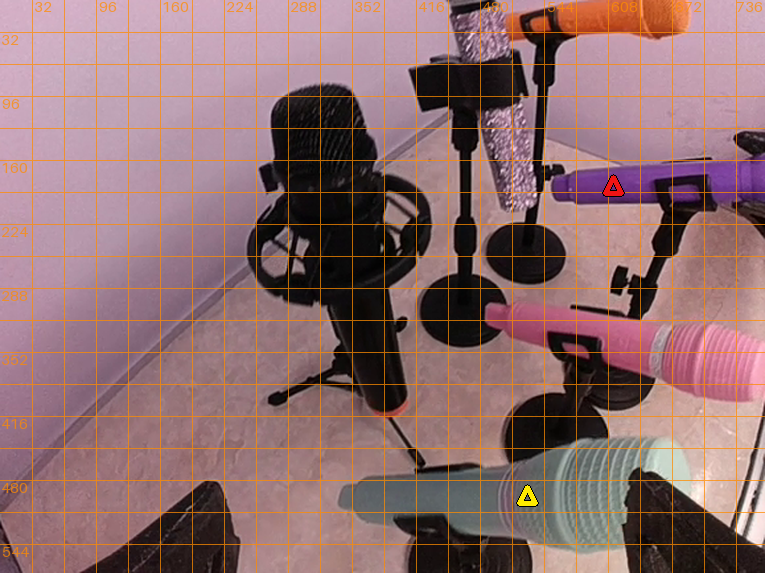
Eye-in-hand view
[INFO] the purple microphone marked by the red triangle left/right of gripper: Right
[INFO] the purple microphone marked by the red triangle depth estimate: 35.5 cm
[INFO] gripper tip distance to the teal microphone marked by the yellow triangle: 8.1 cm
